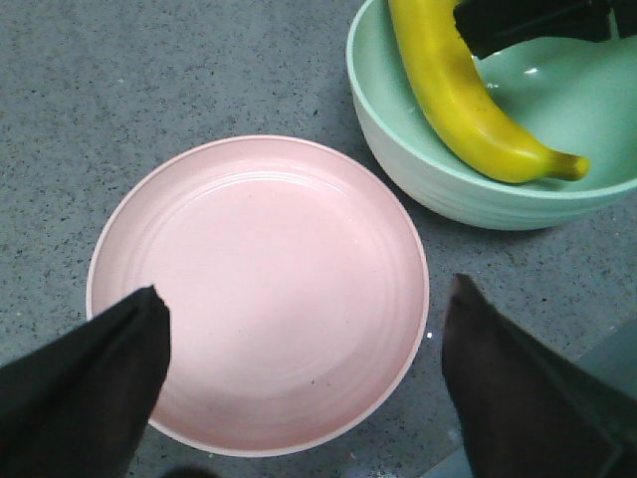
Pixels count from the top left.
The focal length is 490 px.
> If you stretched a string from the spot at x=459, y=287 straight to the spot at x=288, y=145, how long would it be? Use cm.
23.7 cm.
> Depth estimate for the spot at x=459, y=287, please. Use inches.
4.4 in.
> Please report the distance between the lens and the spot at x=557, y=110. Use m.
0.341 m.
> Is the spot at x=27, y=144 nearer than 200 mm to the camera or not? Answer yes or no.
No.
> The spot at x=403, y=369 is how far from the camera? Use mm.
262 mm.
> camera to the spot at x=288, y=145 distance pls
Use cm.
33.5 cm.
